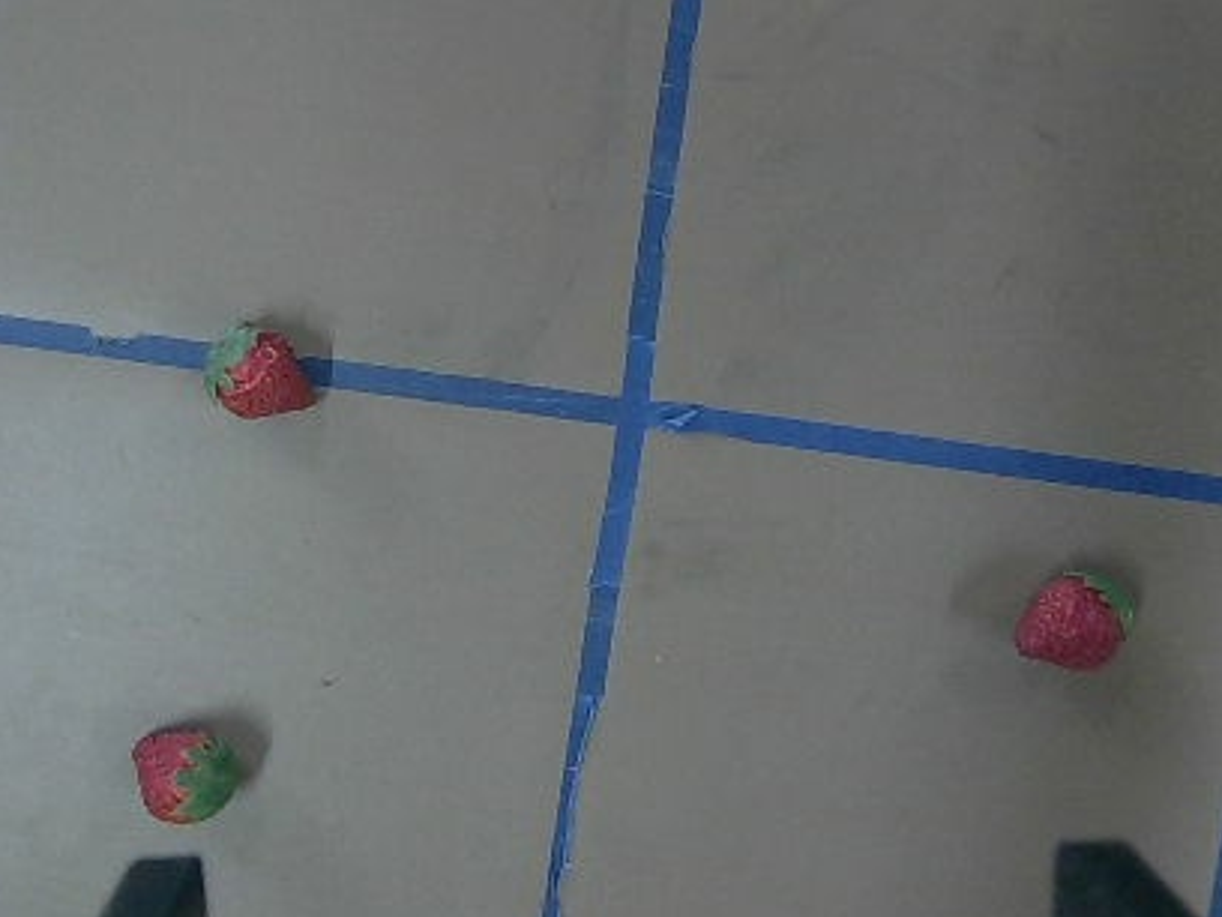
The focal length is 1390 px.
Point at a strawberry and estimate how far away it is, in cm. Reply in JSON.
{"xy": [1073, 624], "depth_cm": 46.5}
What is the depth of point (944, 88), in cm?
47.8
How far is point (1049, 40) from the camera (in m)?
0.477
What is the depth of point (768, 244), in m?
0.481
